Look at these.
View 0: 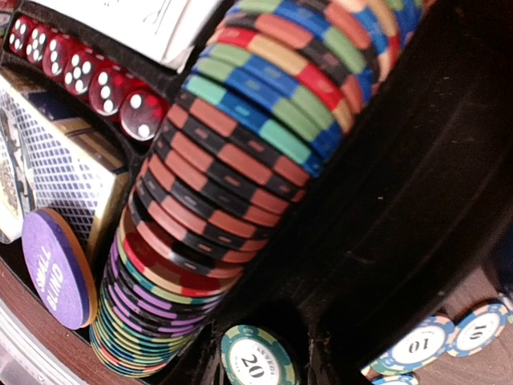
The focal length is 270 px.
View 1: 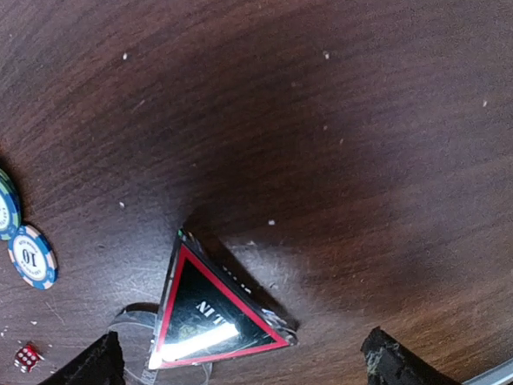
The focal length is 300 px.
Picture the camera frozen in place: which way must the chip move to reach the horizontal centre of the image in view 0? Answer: left
